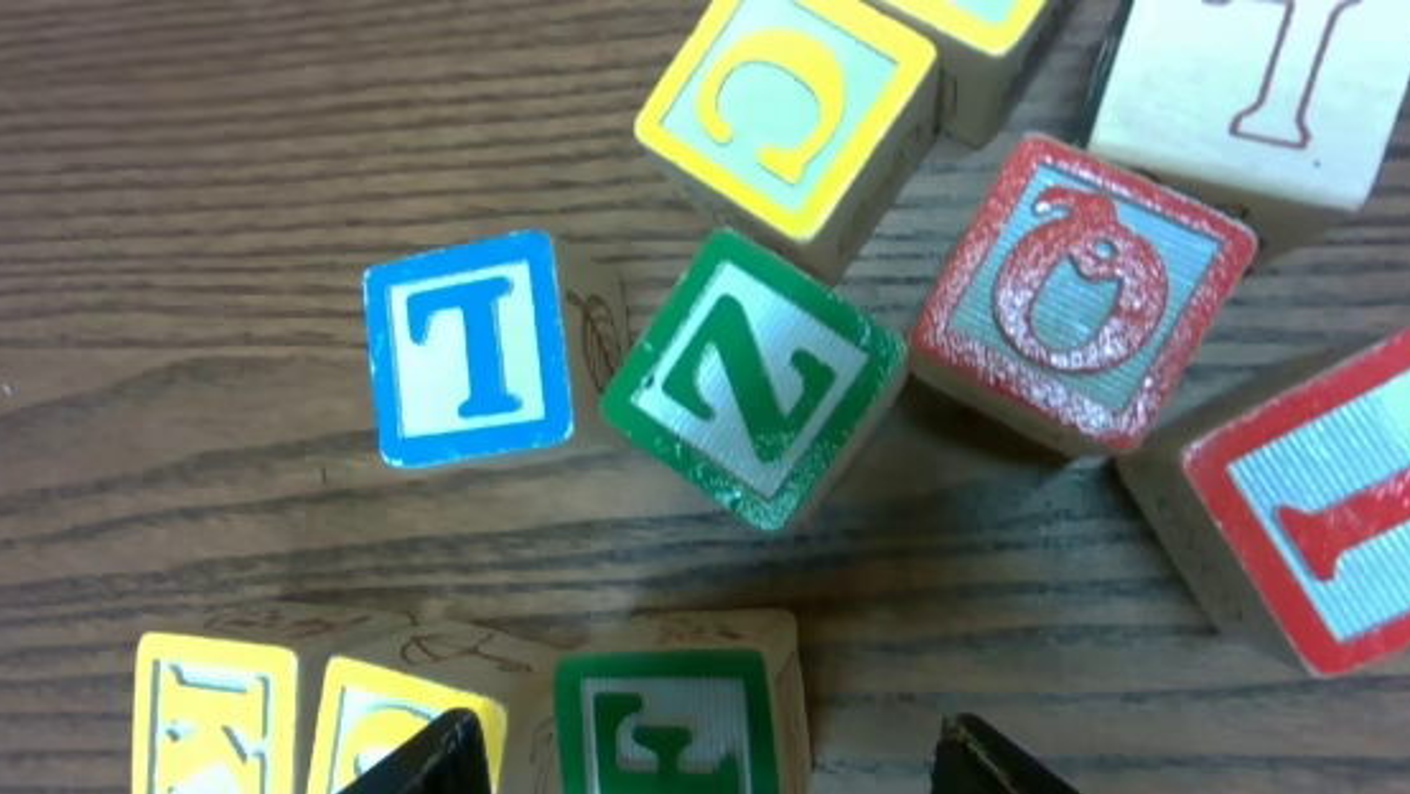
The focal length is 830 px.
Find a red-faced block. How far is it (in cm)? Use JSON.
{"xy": [1095, 268], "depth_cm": 9.6}
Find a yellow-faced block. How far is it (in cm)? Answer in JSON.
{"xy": [790, 118], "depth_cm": 10.5}
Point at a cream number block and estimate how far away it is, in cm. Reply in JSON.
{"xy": [1248, 87], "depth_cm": 9.3}
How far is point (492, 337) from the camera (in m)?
0.114
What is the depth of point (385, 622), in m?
0.144
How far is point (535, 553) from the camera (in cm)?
14.5
